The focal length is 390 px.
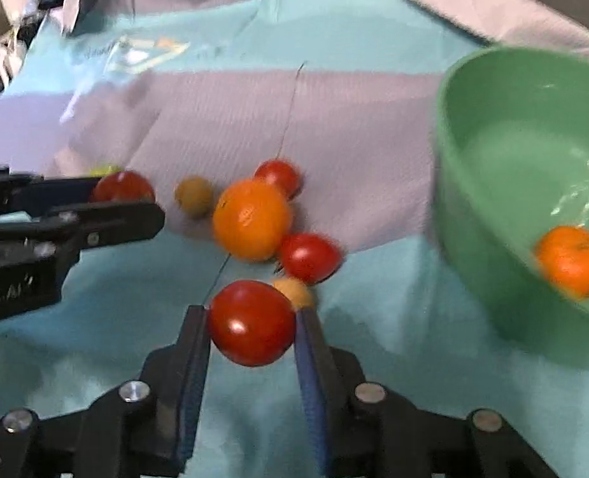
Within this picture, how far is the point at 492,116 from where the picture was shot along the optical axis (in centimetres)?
23.0

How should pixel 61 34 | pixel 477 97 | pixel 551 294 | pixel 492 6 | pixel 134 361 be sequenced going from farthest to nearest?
1. pixel 61 34
2. pixel 492 6
3. pixel 477 97
4. pixel 134 361
5. pixel 551 294

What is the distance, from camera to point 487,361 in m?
0.17

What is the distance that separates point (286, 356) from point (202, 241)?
9.8 centimetres

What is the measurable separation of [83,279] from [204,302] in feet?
0.29

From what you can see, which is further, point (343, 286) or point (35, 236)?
point (343, 286)

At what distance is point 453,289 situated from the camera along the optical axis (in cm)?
18.7

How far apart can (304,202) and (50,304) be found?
6.73 inches

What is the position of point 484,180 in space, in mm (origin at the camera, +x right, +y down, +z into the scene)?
(124, -36, 230)

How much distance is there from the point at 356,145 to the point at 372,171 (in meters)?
0.03

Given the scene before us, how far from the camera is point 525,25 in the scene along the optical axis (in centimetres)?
33.5

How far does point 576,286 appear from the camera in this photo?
15.8cm

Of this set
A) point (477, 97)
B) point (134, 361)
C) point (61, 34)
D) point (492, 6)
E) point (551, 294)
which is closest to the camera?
point (551, 294)

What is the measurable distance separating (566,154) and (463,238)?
15.4 centimetres

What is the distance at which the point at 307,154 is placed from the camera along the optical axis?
265mm

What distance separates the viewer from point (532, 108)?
0.23 m

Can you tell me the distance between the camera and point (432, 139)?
230mm

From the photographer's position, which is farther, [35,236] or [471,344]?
[471,344]

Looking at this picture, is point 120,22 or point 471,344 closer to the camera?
point 471,344

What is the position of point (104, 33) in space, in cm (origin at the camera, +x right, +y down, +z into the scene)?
(-30.3, -33.6, 51.7)

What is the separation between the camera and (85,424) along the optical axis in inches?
2.46

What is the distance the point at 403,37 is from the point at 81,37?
1.614 ft

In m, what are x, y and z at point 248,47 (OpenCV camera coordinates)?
(-0.048, -0.213, 0.397)
